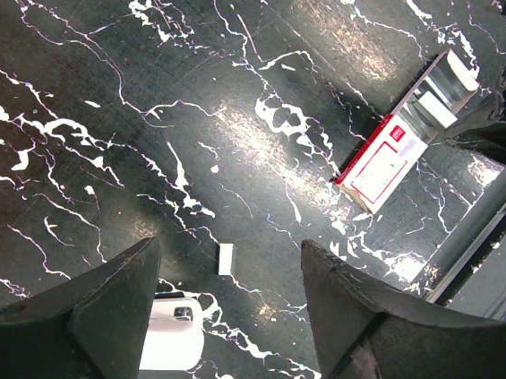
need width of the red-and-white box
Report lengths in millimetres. 41
